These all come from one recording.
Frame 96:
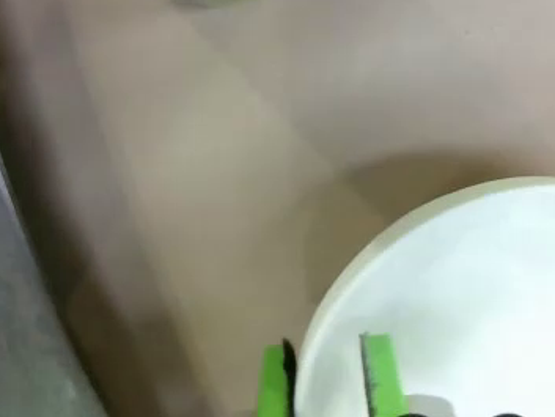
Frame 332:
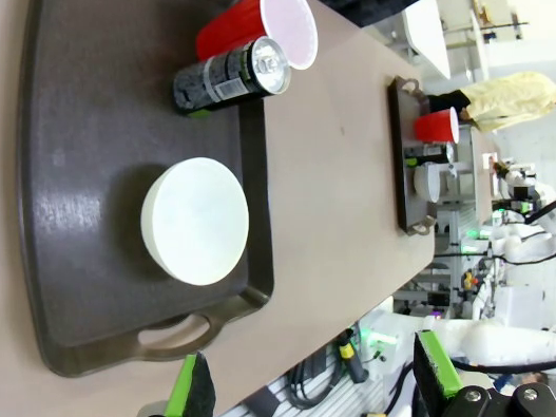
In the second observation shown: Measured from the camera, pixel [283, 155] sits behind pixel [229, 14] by 18 centimeters.
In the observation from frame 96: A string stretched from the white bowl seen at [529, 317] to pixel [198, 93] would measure 11 centimeters.
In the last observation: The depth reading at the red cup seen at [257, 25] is 35 centimeters.
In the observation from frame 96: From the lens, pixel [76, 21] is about 14 centimeters away.
